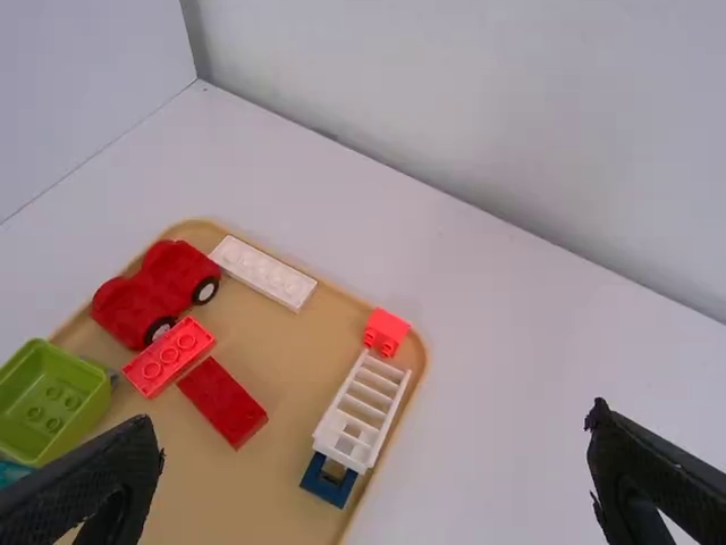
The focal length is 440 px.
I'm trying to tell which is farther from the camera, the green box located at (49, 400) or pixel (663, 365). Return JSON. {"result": "pixel (663, 365)"}
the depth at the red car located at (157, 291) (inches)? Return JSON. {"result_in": 14.0}
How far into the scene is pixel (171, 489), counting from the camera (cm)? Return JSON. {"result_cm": 30.2}
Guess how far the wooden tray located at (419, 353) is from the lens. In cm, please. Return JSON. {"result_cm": 37.8}
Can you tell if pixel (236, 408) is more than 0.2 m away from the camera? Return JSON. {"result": true}
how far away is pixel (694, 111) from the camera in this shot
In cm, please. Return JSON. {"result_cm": 34.4}
